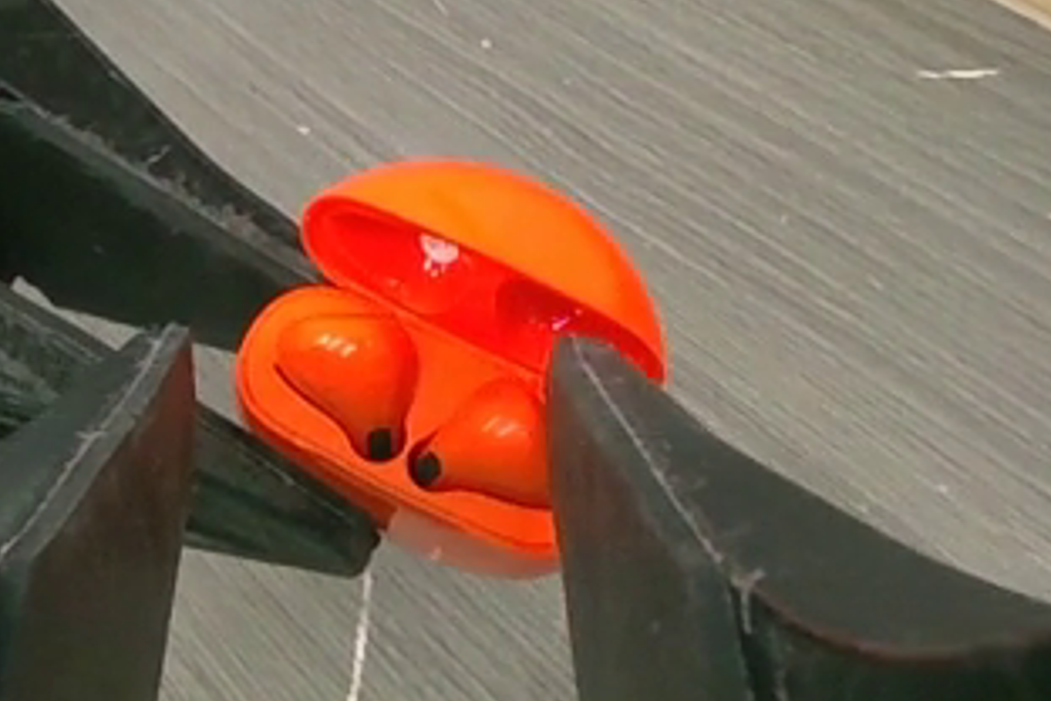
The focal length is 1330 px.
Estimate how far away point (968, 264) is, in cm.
38.4
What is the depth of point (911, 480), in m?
0.350
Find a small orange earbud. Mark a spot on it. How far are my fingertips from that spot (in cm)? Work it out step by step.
Where the fingertips would meet: at (366, 363), depth ~ 14.9 cm
Small orange earbud: at (348, 358), depth ~ 15.6 cm
Ahead = object depth - fingertip depth = 15.6 - 14.9 = 0.7 cm
Right of the fingertips ~ -0.2 cm
Down from the fingertips ~ 0.0 cm
Distance = sqrt(ahead**2 + right**2 + down**2) = sqrt(0.7**2 + (-0.2)**2 + 0.0**2) = 0.7 cm
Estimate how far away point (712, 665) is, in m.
0.076
